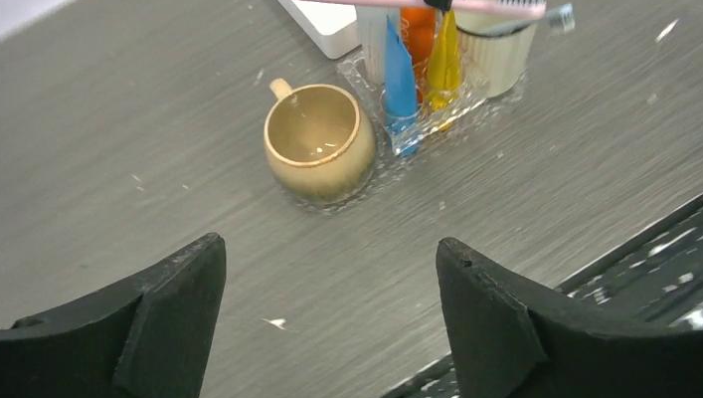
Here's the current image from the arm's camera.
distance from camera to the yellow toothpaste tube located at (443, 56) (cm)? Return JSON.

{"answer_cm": 34}

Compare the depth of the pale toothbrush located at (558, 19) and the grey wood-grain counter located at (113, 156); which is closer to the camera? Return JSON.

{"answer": "pale toothbrush"}

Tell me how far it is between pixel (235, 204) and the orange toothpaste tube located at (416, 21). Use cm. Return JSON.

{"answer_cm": 25}

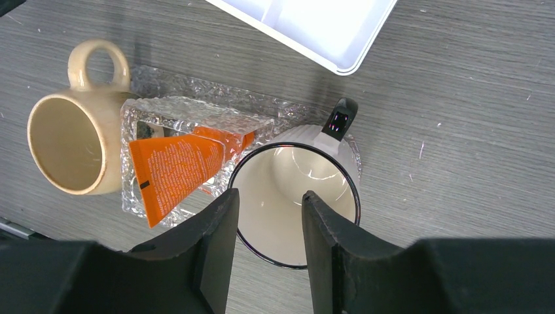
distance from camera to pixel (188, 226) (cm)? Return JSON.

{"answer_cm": 9}

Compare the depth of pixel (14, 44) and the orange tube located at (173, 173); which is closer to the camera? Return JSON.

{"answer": "orange tube located at (173, 173)"}

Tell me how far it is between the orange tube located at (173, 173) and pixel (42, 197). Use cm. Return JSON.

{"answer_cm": 36}

